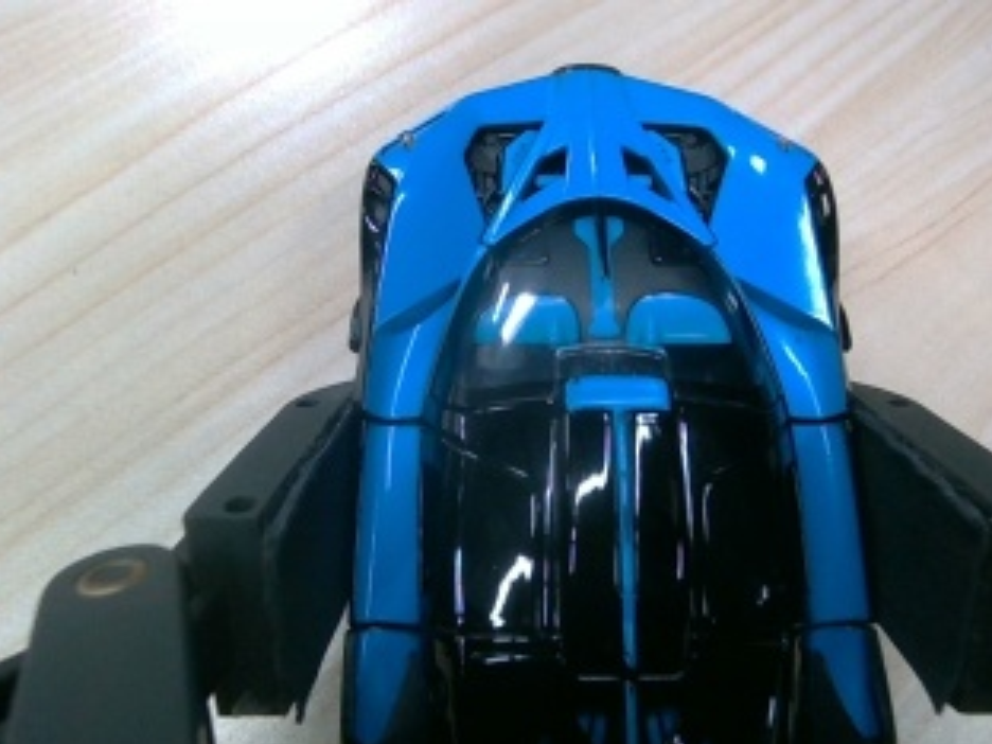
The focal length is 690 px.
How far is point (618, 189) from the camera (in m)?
0.086
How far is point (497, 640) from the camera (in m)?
0.072
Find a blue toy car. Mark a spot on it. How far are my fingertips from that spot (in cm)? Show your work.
Where the fingertips would meet: pixel (587, 427), depth ~ 11.4 cm
Blue toy car: pixel (608, 605), depth ~ 7.1 cm
Forward = object depth - fingertip depth = 7.1 - 11.4 = -4.3 cm
Right of the fingertips ~ -0.1 cm
Down from the fingertips ~ 1.6 cm
Distance = sqrt(forward**2 + right**2 + down**2) = sqrt((-4.3)**2 + (-0.1)**2 + 1.6**2) = 4.6 cm
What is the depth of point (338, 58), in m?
0.140
